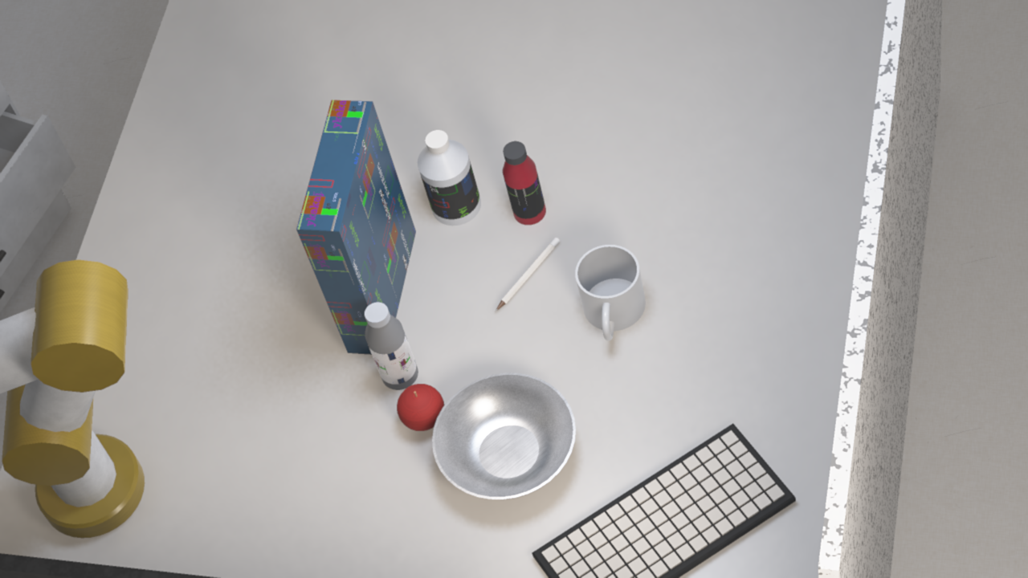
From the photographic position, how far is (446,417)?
264.8 cm

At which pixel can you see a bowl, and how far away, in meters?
(503, 436), 2.659 meters

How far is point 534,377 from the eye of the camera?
8.697ft

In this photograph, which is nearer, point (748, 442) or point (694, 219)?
point (748, 442)

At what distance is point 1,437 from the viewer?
354.7cm

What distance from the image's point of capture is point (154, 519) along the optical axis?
2.675 metres

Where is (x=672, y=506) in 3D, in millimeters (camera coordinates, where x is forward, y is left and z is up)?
(2552, -193, -266)

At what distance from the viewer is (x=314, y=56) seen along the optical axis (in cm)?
307.1

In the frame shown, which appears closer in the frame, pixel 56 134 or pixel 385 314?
pixel 385 314

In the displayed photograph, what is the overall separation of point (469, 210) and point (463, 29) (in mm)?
345

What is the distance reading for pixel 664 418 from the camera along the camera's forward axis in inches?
104.02

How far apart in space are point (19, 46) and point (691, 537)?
6.777 feet

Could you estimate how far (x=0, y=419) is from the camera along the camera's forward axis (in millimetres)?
3567

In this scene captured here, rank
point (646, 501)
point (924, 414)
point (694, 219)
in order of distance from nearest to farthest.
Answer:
point (646, 501), point (694, 219), point (924, 414)

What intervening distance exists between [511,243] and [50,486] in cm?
68.4

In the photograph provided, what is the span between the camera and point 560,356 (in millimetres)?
2718

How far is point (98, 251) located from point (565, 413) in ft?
2.444

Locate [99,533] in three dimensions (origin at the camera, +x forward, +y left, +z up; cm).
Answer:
(266.5, 52.8, -31.1)
